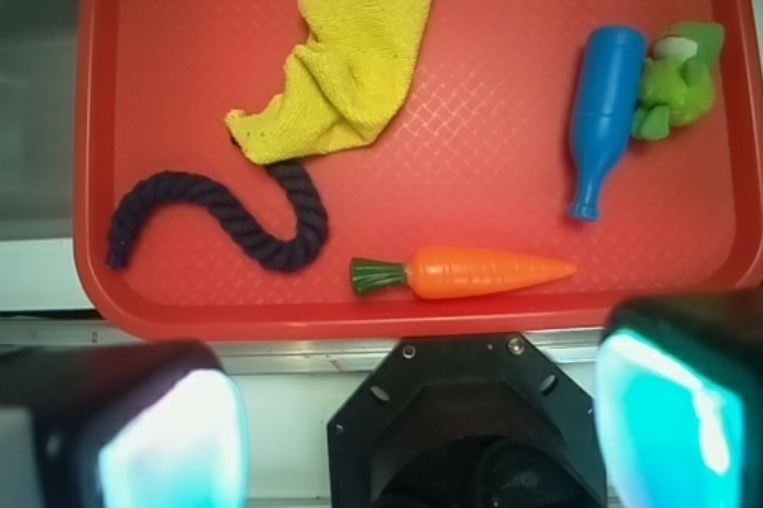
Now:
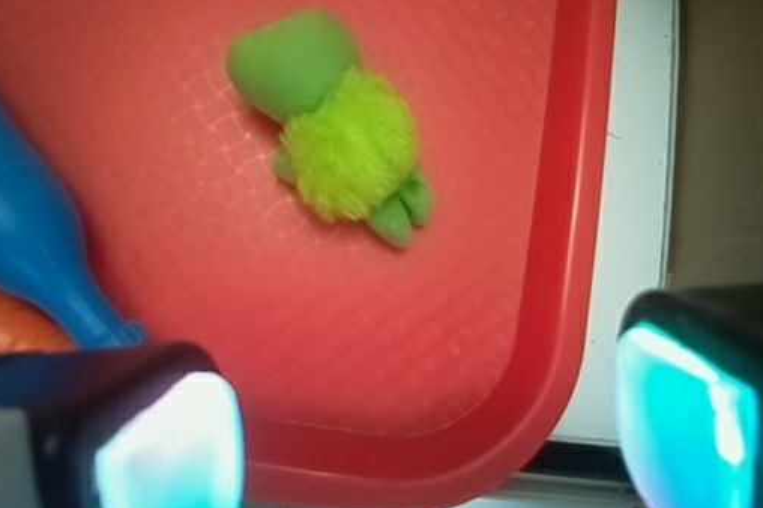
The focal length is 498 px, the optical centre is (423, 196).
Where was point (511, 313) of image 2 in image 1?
[729, 210]
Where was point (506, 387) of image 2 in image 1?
[737, 248]
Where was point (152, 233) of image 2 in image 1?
[543, 214]
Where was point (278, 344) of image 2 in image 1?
[618, 253]
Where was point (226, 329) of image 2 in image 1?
[591, 252]
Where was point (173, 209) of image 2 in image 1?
[549, 200]
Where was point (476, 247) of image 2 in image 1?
[703, 179]
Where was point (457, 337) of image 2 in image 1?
[704, 229]
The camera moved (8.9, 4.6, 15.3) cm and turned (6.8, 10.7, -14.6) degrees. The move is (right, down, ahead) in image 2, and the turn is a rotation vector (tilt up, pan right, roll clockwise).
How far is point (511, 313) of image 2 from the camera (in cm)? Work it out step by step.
Match in image 1: (729, 210)
Lens distortion: too large to triangulate
Depth ≈ 16.9 cm
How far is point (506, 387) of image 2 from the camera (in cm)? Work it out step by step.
Match in image 1: (737, 248)
Lens distortion: too large to triangulate
Depth ≈ 16.1 cm
